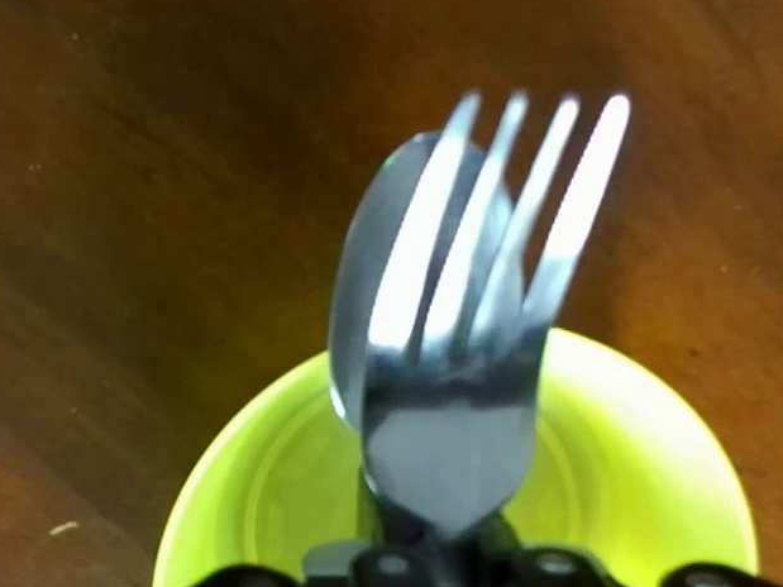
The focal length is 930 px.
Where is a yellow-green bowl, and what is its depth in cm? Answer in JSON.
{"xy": [633, 491], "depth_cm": 20.4}
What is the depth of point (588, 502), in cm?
21.6
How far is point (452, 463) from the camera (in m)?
0.155
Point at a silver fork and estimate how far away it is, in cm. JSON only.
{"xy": [458, 327], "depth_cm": 15.8}
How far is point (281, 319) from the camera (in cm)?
21.3
